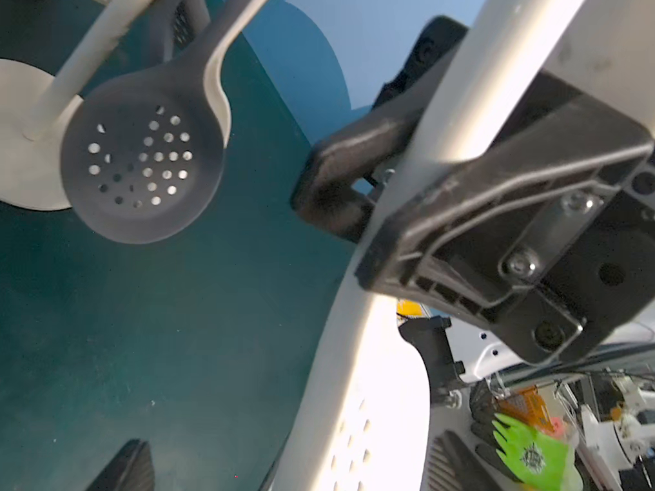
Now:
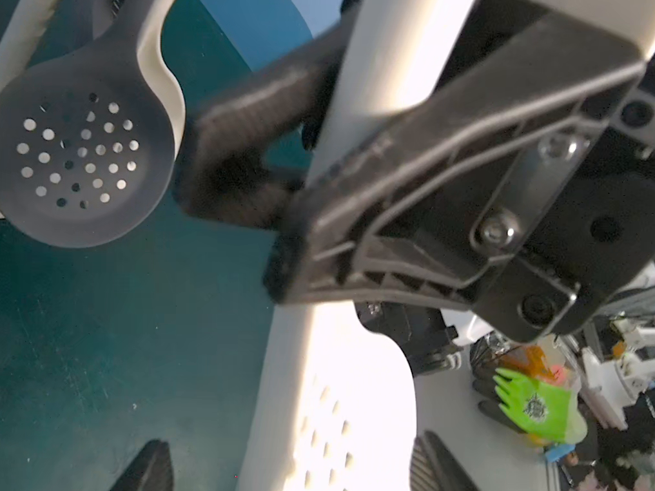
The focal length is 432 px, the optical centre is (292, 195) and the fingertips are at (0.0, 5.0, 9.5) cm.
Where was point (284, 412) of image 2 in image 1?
[335, 391]
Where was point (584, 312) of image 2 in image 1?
[589, 342]
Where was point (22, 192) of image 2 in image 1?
[87, 187]
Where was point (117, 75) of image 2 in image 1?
[184, 93]
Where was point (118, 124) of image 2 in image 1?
[176, 135]
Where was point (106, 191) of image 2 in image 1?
[158, 195]
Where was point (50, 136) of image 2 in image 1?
[118, 140]
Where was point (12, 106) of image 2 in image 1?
[91, 110]
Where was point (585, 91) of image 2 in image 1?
[603, 161]
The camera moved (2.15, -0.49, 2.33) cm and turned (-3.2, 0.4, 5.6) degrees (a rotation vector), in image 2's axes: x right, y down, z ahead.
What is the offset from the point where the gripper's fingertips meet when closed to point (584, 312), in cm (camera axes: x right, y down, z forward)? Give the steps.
Same point in image 1: (589, 342)
Lens distortion: small, but non-square pixels can throw off triangulation
Estimated depth ≈ 10.4 cm
Right of the camera ≈ 7.0 cm
Down from the camera ≈ 2.6 cm
Offset = (right, down, depth) − fingertips = (7.0, 2.6, 10.4) − (0.0, 5.0, 9.5) = (7.0, -2.4, 0.9) cm
Would the fingertips close on that exact spot? no
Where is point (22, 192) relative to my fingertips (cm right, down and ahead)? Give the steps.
Same point in image 1: (87, 187)
Lens distortion: small
With the camera's turn undone = (87, 187) rotated by (3.2, -0.4, -5.6) degrees = (82, 183)
Parallax in x = 82 − 22 = 60 px
Pixels from centre = 82 − 292 = -210 px
Depth = (focal length × move right − pixels from centre × move ahead) / parallax = (432 × 2.15 − (-210) × 2.33) / 60 = (928.8 − (-489.3)) / 60 = 1418.1 / 60 = 23.6 cm
Right of the camera = (x − centre x) × depth / focal length = (22 − 292) × 23.6 / 432 = -14.8 cm
Down from the camera = (y − centre y) × depth / focal length = (192 − 195) × 23.6 / 432 = -0.2 cm
Offset = (right, down, depth) − fingertips = (-14.8, -0.2, 23.6) − (0.0, 5.0, 9.5) = (-14.8, -5.2, 14.1) cm
Would the fingertips close on that exact spot? no
